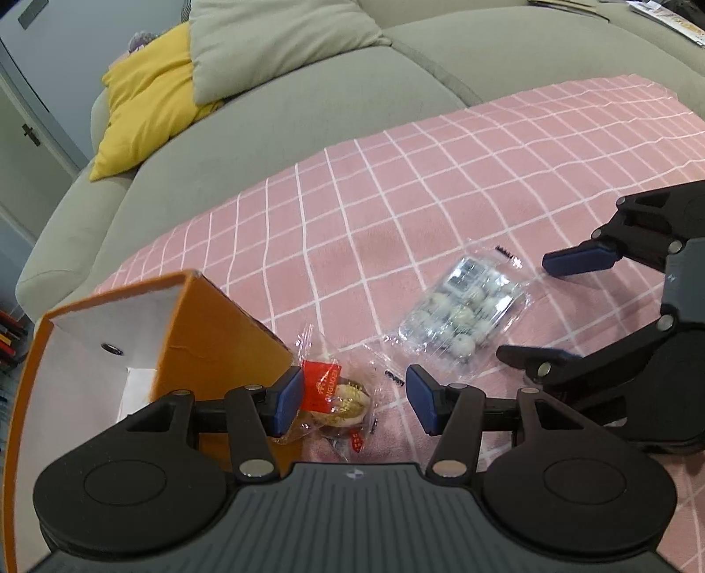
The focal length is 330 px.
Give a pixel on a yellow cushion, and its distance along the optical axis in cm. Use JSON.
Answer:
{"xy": [145, 97], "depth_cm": 59.9}

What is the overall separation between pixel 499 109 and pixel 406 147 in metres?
0.143

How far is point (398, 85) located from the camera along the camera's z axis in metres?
0.438

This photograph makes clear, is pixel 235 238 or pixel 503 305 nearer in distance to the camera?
pixel 503 305

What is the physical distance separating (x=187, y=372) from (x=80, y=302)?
0.433 ft

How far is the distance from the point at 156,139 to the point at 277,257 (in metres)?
0.629

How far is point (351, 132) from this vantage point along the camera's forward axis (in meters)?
0.390

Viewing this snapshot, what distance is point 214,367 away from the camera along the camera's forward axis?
0.131 metres

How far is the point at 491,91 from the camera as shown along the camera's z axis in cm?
36.8

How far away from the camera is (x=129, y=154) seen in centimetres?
62.7

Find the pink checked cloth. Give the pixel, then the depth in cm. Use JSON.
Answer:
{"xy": [418, 185], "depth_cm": 28.3}

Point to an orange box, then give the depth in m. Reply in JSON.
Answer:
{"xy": [212, 335], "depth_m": 0.134}

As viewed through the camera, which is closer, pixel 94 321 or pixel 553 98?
pixel 94 321

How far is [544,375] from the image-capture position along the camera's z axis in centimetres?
12.9

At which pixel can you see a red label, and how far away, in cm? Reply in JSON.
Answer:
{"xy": [328, 389], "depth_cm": 16.3}

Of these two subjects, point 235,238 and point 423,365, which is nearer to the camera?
point 423,365

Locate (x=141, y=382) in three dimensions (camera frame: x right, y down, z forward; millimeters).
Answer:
(-204, 84, 261)

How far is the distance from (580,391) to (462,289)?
103mm

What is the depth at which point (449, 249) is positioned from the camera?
23.4cm

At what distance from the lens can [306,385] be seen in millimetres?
166

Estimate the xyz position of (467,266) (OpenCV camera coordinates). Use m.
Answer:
(0.074, -0.019, 0.206)
